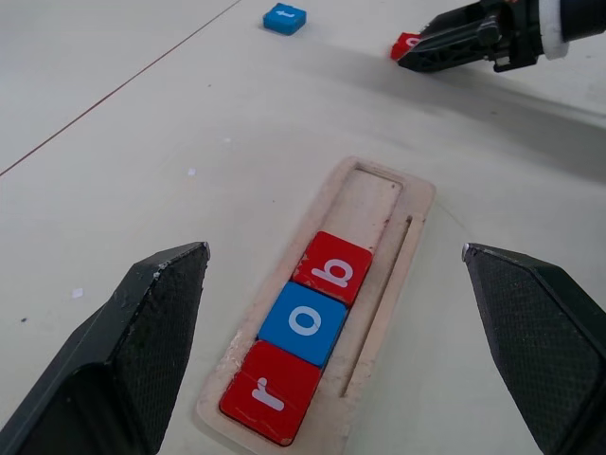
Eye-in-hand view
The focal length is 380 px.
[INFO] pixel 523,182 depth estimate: 24 cm.
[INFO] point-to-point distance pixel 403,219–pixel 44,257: 19 cm.
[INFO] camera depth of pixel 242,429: 14 cm.
